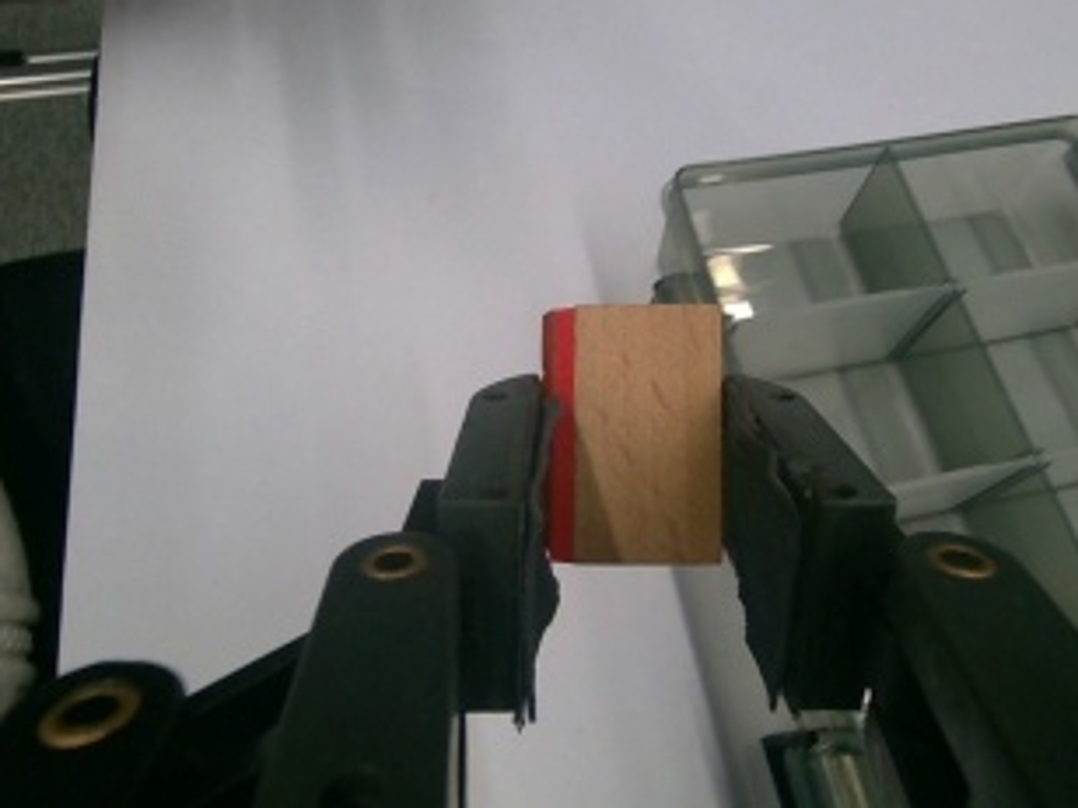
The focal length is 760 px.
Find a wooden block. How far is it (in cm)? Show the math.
Location: (631, 379)
Edges: (633, 309), (633, 561)
Span in the image = 561 - 309 = 252 px
Actual span ≈ 3.1 cm
Depth = focal length × actual span / span in the image = 760 × 3.1 / 252 = 9.3 cm
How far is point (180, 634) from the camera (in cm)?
19.3
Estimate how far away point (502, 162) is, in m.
0.259
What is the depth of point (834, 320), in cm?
19.7
